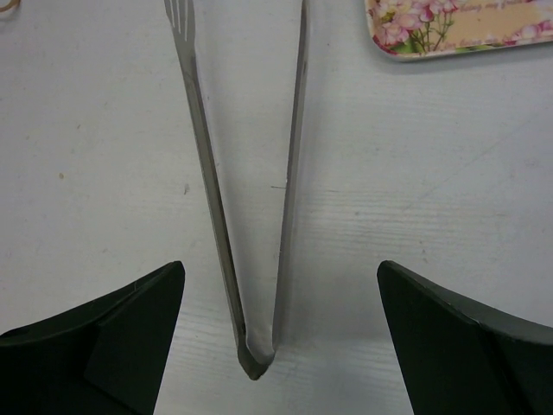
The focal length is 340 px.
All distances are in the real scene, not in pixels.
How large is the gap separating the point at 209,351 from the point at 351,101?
185 mm

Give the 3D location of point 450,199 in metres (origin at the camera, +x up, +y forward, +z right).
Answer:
(0.008, 0.203, 0.100)

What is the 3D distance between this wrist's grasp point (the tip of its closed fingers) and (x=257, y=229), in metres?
0.072

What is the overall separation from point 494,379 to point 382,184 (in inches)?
5.97

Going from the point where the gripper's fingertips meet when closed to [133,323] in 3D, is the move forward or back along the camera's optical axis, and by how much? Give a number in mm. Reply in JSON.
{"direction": "back", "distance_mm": 51}

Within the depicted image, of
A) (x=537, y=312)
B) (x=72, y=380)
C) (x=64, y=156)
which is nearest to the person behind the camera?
(x=72, y=380)

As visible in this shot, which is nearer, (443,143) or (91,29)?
(443,143)

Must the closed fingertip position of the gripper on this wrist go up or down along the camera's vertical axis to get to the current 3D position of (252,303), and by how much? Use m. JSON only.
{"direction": "down", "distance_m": 0.039}

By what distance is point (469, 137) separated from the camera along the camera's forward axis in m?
0.206

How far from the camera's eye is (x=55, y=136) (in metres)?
0.256

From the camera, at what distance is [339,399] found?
0.199m

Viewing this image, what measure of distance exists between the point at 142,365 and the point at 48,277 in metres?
0.184

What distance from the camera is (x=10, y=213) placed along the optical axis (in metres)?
0.253

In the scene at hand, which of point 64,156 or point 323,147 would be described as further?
point 64,156

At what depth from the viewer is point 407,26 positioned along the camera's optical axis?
0.722 ft

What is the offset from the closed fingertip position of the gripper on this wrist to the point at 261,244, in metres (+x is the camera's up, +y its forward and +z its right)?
(-0.002, 0.069, -0.013)

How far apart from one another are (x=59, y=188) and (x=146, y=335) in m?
0.195

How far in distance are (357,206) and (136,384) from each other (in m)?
0.153

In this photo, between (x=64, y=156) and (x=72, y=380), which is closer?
(x=72, y=380)

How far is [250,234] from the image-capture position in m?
0.220

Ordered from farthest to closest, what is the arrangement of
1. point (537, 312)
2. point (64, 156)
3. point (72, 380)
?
point (64, 156) > point (537, 312) > point (72, 380)

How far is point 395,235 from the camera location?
0.674 ft

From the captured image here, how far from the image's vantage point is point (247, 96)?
234 millimetres

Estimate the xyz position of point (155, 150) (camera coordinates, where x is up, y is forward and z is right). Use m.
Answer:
(0.044, 0.240, -0.091)

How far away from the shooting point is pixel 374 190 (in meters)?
0.211

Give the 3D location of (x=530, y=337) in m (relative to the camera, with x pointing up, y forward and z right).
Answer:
(-0.025, 0.068, 0.050)

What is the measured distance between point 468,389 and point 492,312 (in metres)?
0.022
